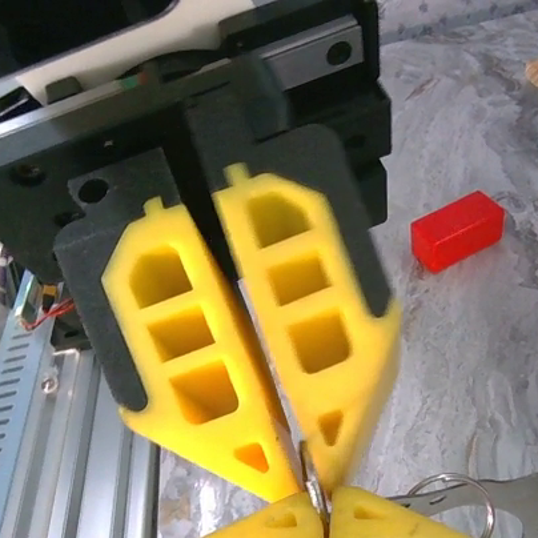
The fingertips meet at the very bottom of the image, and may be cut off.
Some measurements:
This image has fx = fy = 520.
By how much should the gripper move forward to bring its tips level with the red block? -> approximately 11.0 inches
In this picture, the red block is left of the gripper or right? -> right
